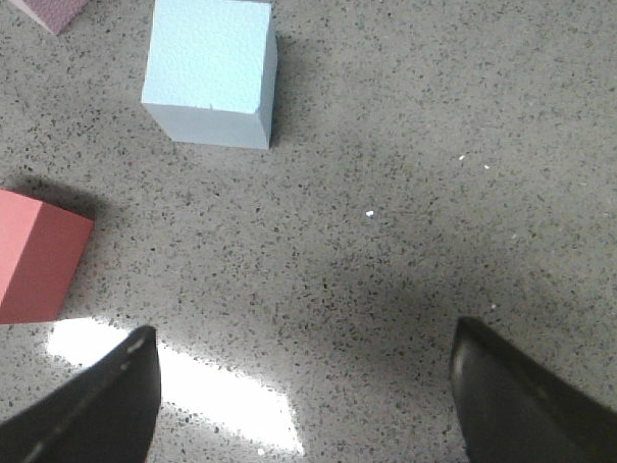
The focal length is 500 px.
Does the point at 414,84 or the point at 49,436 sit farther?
the point at 414,84

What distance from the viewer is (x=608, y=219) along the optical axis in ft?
0.991

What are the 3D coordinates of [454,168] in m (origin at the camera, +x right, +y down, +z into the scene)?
(0.089, -0.038, 0.306)

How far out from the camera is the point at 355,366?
11.36 inches

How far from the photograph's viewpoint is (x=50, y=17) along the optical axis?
302 millimetres

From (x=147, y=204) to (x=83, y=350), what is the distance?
91 millimetres

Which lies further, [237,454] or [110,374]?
[237,454]

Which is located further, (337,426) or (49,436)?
(337,426)

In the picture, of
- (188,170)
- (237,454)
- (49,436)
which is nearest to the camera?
(49,436)

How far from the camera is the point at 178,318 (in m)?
0.292

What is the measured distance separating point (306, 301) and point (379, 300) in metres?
0.043

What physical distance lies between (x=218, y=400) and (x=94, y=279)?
0.330 ft

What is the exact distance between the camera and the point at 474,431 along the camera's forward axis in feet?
0.343

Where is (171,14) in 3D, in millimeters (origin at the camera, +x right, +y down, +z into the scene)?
(-68, -108, 251)

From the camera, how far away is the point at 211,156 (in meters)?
0.306

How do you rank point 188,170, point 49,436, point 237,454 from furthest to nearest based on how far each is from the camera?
point 188,170
point 237,454
point 49,436

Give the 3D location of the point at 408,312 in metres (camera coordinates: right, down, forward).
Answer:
(0.058, 0.047, 0.293)

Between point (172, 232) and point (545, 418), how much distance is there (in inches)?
9.94

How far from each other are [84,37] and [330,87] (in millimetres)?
159

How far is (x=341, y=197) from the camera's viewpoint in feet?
0.995

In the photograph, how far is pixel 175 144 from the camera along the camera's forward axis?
0.307 metres

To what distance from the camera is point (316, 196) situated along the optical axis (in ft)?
0.995

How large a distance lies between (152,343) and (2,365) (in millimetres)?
237
